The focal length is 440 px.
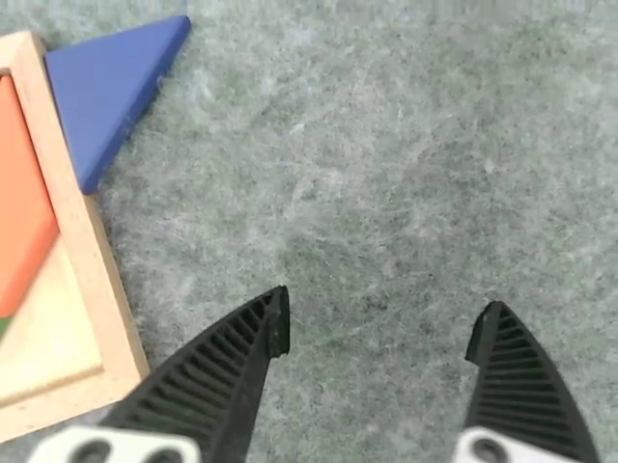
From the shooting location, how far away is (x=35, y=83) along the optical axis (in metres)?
0.15

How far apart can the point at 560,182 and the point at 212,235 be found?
0.13 metres

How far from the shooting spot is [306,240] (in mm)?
155

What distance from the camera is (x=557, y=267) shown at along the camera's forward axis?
0.524ft

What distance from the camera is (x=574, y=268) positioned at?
0.16 m

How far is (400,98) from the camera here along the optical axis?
0.527ft

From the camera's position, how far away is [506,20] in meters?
0.17

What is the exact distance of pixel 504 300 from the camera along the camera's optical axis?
0.16m

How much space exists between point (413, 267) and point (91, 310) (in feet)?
0.36

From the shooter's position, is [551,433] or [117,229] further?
[117,229]

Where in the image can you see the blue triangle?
[104,87]

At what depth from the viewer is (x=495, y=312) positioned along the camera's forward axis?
0.394ft

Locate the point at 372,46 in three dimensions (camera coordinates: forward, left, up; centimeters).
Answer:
(16.2, -2.5, 6.6)

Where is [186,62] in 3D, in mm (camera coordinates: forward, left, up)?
(157, 42, 59)

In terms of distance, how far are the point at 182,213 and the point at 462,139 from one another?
0.10m

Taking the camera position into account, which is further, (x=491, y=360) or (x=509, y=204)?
(x=509, y=204)

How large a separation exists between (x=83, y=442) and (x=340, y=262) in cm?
9.8
